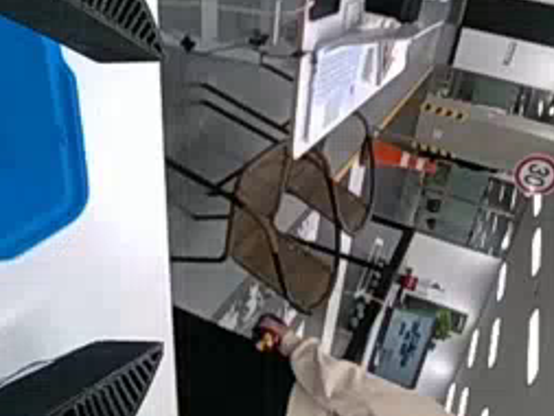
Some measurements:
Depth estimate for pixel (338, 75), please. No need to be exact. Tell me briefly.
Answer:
The photo places pixel (338, 75) at a depth of 1.3 meters.
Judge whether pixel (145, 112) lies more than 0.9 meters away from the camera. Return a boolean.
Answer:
False
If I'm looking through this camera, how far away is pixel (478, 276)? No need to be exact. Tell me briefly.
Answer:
The depth of pixel (478, 276) is 9.2 meters.
